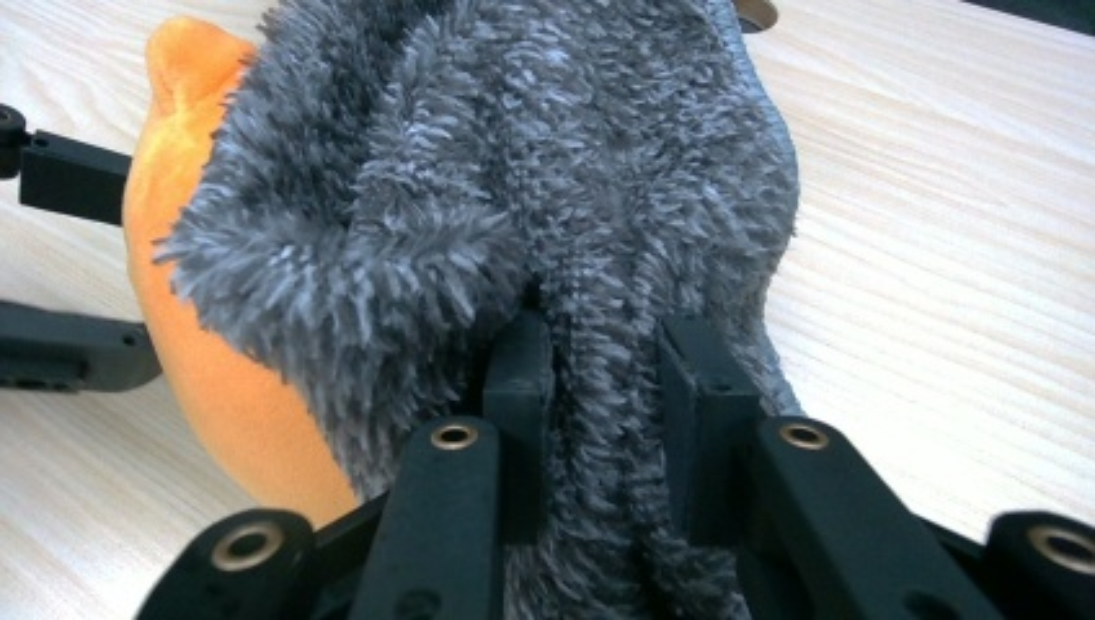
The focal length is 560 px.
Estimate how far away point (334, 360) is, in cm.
8.0
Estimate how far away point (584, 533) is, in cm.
8.8
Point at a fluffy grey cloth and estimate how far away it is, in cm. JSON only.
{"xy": [517, 195], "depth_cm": 10.1}
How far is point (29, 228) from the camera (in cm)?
24.7
